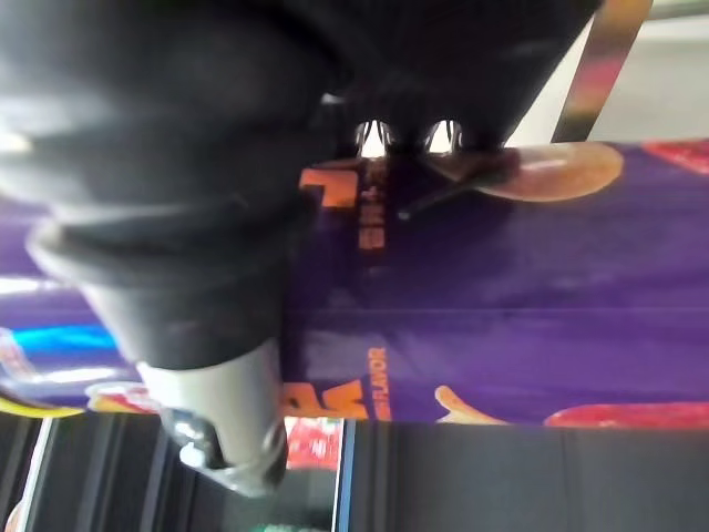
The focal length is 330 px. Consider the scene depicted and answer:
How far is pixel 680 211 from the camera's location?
0.065 m

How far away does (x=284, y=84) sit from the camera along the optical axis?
0.143 ft

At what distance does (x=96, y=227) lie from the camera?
0.046 m

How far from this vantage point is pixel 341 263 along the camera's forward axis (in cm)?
7.2

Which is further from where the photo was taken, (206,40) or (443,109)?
(443,109)

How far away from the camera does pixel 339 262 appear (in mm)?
72

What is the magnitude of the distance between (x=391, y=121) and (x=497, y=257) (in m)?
0.037

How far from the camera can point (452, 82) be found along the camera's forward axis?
62 mm

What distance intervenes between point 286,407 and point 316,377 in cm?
1.4

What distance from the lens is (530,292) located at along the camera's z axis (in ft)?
0.215

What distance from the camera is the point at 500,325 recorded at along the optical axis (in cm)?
6.7

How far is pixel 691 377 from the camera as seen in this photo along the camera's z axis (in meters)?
0.065

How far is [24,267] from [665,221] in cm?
13.5

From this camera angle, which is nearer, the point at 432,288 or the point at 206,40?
the point at 206,40

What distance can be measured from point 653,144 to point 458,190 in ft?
0.155

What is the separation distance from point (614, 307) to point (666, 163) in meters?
0.036

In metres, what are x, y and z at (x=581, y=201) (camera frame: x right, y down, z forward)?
(0.048, -0.016, 0.069)

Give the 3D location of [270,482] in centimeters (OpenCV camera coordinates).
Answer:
(-1.8, 4.9, 8.0)

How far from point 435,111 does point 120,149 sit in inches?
2.30

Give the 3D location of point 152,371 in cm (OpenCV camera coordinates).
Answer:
(-3.5, 1.7, 6.1)

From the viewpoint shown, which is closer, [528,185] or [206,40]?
[206,40]
